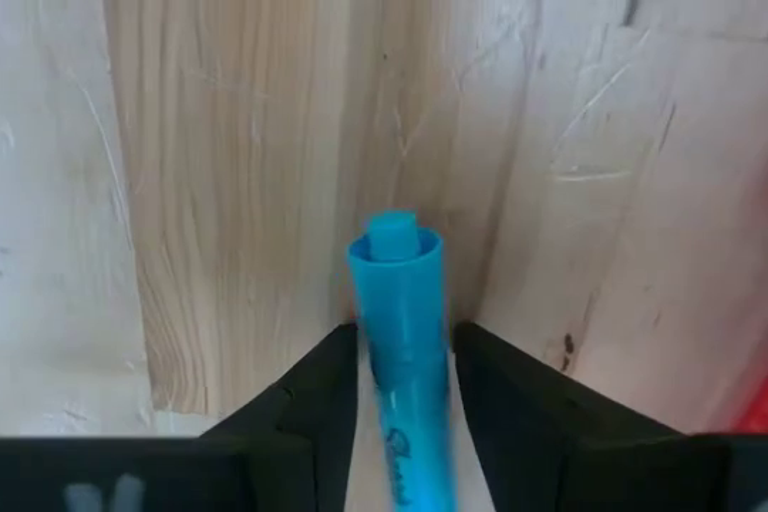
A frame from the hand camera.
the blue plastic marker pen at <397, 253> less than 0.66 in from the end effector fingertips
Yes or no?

No

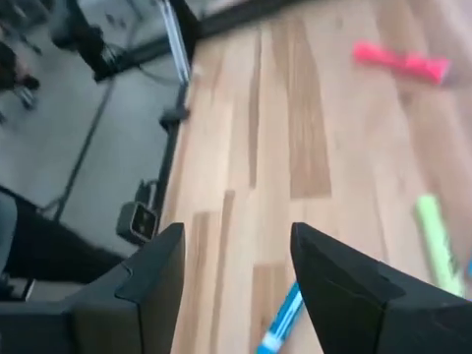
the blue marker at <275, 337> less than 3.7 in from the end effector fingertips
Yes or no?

No

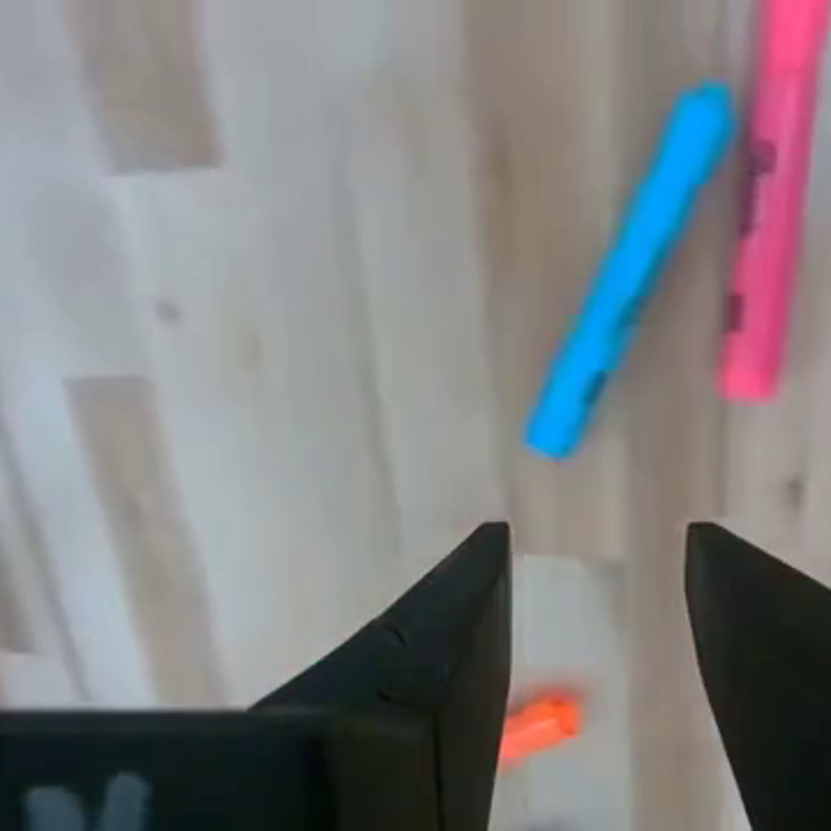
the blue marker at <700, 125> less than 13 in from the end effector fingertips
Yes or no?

Yes

